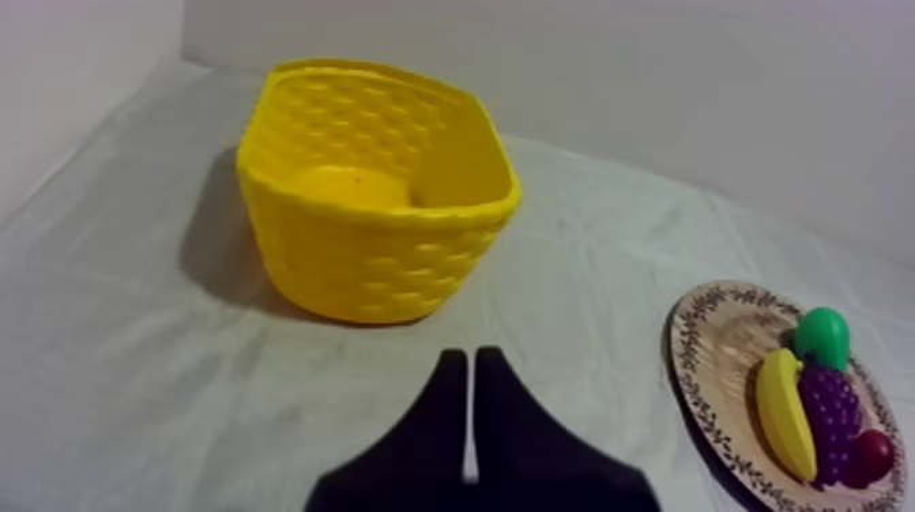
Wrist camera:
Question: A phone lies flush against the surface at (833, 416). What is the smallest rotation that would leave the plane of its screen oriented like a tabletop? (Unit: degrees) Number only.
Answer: 17

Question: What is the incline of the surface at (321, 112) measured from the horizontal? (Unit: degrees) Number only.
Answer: 85

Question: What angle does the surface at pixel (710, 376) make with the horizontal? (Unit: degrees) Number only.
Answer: 7

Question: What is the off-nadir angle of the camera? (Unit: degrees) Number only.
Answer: 52

